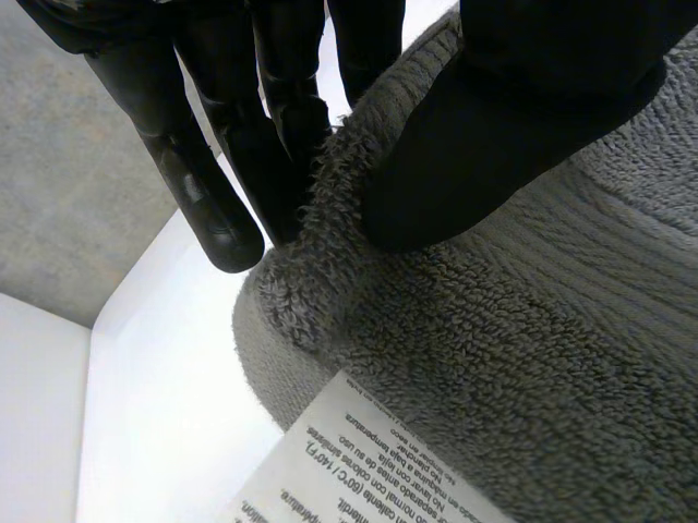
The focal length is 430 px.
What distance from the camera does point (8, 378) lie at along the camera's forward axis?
1.501 feet

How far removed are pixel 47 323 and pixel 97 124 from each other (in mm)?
281

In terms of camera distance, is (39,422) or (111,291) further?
(111,291)

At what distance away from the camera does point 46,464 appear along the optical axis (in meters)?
0.398

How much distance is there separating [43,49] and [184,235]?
10.76 inches

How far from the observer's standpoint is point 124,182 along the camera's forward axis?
604mm

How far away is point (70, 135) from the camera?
554 mm

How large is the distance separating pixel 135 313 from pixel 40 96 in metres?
0.293

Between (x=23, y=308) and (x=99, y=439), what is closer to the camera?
(x=99, y=439)

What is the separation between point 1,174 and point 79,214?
0.094 m

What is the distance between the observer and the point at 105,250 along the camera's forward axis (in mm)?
625

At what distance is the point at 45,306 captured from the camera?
0.616 meters

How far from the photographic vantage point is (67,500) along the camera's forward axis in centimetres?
38.0

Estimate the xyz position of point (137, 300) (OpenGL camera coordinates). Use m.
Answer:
(-0.278, -0.046, -0.558)

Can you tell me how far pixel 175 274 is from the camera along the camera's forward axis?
51.7 centimetres

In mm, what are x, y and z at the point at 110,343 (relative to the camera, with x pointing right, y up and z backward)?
(-306, -101, -544)

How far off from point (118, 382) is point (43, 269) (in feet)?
0.842

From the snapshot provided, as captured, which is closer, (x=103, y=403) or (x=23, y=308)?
(x=103, y=403)

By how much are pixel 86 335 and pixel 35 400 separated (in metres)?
0.174

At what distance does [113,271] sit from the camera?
0.641 m

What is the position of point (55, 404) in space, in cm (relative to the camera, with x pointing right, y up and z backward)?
(-32.4, -15.4, -46.6)
